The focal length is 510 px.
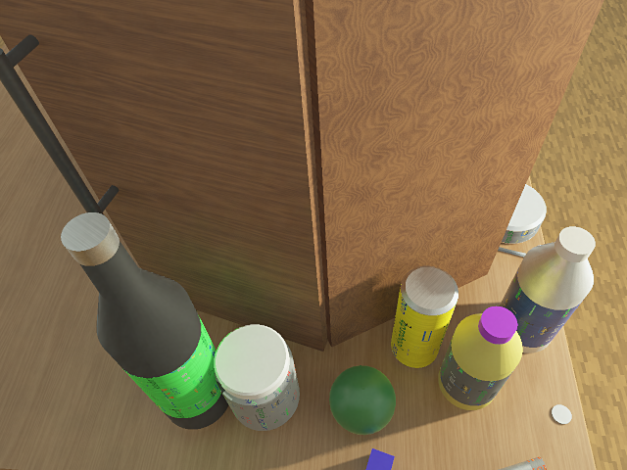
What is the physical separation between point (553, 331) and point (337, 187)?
1.015 ft

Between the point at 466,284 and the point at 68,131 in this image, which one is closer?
the point at 68,131

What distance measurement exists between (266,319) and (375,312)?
0.396ft

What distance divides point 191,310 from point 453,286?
23.5 centimetres

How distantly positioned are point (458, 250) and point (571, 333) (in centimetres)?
123.3

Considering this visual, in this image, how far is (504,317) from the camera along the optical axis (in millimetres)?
441

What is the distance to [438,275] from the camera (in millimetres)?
480

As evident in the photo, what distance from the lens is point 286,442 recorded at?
1.731ft

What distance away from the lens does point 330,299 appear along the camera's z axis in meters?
0.50

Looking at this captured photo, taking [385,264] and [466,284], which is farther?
[466,284]

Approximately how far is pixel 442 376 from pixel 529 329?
4.03 inches

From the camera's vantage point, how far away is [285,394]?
0.48 metres

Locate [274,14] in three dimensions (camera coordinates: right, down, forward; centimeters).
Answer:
(-1.9, -11.0, 25.4)

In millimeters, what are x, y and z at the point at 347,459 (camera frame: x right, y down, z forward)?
(34, 226, 515)

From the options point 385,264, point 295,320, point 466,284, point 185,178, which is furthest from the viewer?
point 466,284

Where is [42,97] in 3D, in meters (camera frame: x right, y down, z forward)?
(-0.202, -0.103, 0.383)

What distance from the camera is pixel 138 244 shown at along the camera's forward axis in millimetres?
529

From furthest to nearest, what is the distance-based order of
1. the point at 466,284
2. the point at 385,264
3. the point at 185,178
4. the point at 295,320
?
the point at 466,284 → the point at 295,320 → the point at 385,264 → the point at 185,178

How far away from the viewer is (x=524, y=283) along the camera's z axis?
495mm

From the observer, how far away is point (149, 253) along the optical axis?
0.54 m

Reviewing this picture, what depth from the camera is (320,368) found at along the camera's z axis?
572 mm

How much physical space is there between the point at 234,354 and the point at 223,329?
0.457ft
